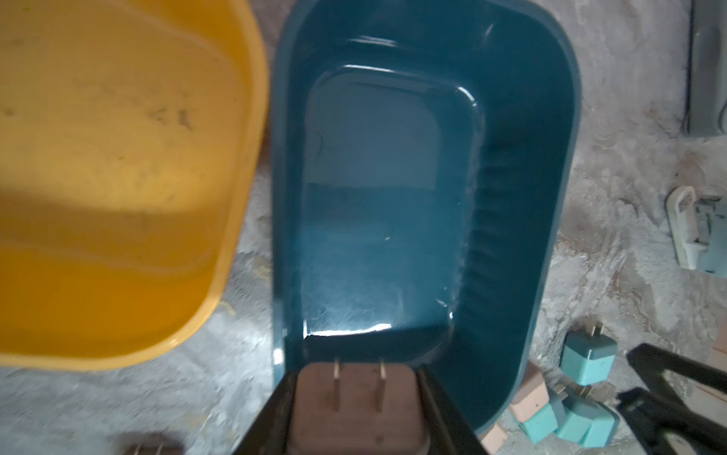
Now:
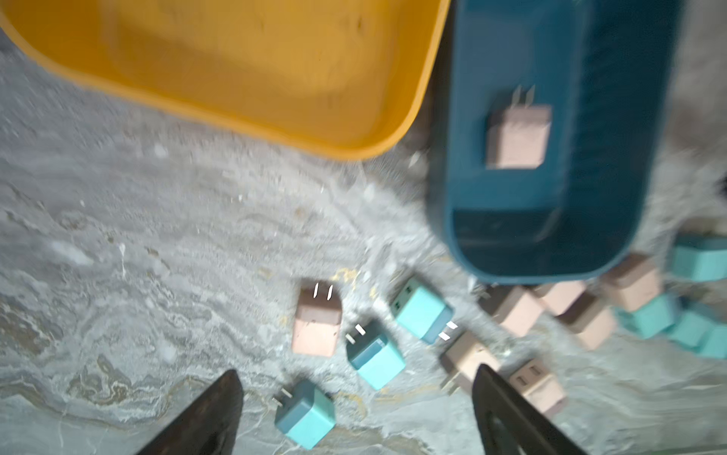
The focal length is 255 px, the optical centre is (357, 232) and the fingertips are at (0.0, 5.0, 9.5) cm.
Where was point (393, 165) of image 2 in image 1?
[249, 290]
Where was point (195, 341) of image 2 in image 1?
out of view
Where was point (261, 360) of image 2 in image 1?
out of view
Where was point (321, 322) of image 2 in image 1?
out of view
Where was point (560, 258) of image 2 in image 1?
[451, 390]
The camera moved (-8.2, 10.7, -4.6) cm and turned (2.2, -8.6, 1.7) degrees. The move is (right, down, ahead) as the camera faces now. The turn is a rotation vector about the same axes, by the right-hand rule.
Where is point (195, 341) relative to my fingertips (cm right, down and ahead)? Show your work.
Same point in image 1: out of view, so can't triangulate
Estimated depth: about 24.4 cm
Right of the camera: about -15.5 cm
Down from the camera: about 9.8 cm
Offset = (right, down, depth) - fingertips = (-15.5, 9.8, 24.4) - (0.0, 5.0, 9.5) = (-15.5, 4.8, 14.9) cm
Would the fingertips close on that exact spot? no
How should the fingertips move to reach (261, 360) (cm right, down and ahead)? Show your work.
Same point in image 1: out of view, so can't triangulate
Estimated depth: about 25.6 cm
Right of the camera: about -9.7 cm
Down from the camera: about 12.0 cm
Offset = (right, down, depth) - fingertips = (-9.7, 12.0, 25.6) - (0.0, 5.0, 9.5) = (-9.7, 7.0, 16.1) cm
Would the fingertips close on that exact spot? no
